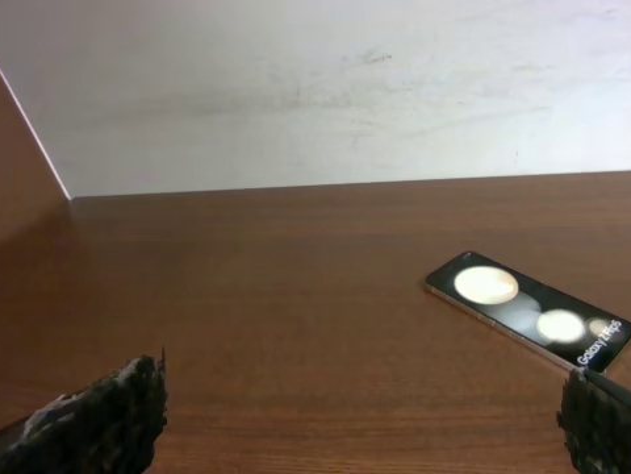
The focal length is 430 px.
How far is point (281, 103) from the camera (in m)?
0.597
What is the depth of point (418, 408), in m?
0.296
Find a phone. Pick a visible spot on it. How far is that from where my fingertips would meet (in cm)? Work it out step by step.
Where the fingertips would meet: at (367, 388), depth ≈ 9.5 cm
Phone: at (573, 333), depth ≈ 33.4 cm
Ahead = object depth - fingertip depth = 33.4 - 9.5 = 23.9 cm
Right of the fingertips ≈ 16.0 cm
Down from the fingertips ≈ 4.2 cm
Total distance = sqrt(ahead^2 + right^2 + down^2) = sqrt(23.9^2 + 16.0^2 + 4.2^2) = 29.1 cm
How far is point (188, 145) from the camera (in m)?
0.645
